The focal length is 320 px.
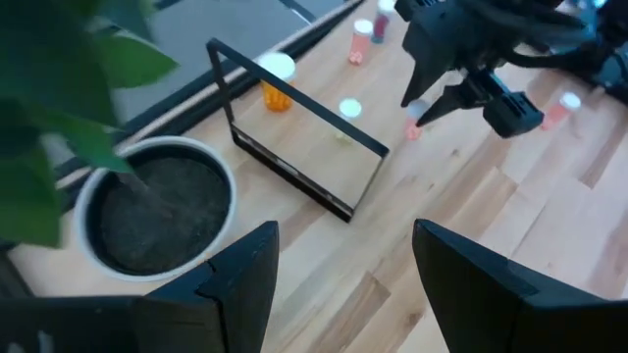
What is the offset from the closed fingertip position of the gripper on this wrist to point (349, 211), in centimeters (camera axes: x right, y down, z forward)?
(3.0, 2.0, 28.6)

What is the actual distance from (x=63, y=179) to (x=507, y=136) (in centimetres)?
51.2

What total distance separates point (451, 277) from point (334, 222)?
344 millimetres

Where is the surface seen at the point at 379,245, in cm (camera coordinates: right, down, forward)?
(8.1, 8.6, 41.6)

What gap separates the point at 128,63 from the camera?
104 millimetres

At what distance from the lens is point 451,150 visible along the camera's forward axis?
0.491m

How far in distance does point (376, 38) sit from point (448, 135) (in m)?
0.195

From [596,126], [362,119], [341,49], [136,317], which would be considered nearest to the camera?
[136,317]

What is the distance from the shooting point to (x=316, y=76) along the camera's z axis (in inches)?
18.60

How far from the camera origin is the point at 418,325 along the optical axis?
14.82 inches

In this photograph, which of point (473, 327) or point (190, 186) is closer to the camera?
point (473, 327)

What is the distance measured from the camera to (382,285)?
393 millimetres

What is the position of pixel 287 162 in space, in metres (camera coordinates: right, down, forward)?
(-0.037, -0.022, 0.406)

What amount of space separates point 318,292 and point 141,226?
0.210 meters

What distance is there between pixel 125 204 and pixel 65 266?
16.6 cm

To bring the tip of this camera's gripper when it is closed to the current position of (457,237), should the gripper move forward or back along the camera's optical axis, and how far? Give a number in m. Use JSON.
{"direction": "back", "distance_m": 0.021}

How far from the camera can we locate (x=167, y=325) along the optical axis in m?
0.042

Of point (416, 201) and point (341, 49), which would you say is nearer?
point (416, 201)

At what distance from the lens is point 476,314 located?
0.071 m

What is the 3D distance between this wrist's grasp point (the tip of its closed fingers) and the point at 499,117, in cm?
23.4

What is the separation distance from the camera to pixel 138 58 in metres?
0.106

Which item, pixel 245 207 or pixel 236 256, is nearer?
pixel 236 256

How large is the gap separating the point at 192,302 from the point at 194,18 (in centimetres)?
198.2

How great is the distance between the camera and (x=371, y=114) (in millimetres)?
453

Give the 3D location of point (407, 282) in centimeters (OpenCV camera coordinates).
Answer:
(11.3, 13.0, 39.7)

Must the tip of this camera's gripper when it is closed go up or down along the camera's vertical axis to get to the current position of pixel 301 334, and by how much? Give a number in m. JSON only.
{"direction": "down", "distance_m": 0.158}

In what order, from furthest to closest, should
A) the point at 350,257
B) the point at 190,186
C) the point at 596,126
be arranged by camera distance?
1. the point at 596,126
2. the point at 350,257
3. the point at 190,186
